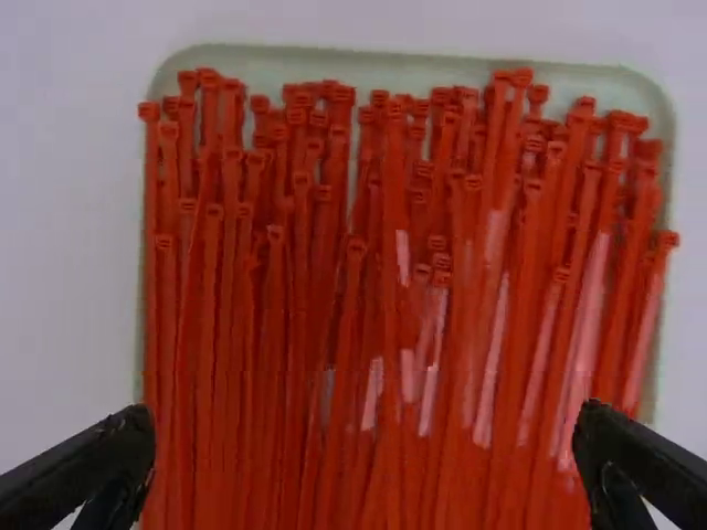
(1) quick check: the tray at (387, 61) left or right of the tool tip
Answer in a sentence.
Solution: With the gripper as reference, the tray at (387, 61) sits to the right.
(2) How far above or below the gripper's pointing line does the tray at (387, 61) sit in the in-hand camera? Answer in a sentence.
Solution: In the end effector frame, the vertical misalignment between the approach axis and the tray at (387, 61) is 7 centimeters up.
